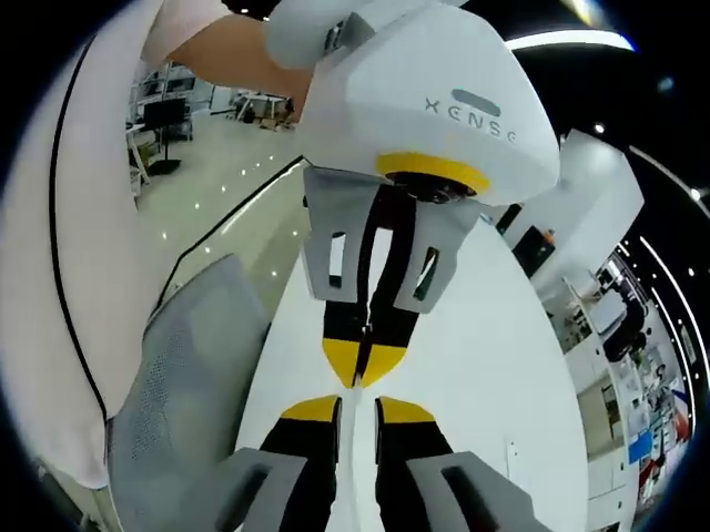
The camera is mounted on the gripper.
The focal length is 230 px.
1. Would you say the point at (185, 261) sits under 100 inches away from the camera?
yes
2. Report the depth value at the point at (190, 300). A rough figure will do.
The z-distance from the camera to the point at (190, 300) is 10 inches.
3. For my depth test, please say which of the point at (554, 319) and the point at (292, 400) is the farther object.
Ranking the point at (554, 319) and the point at (292, 400) by depth, the farther comes out as the point at (554, 319).
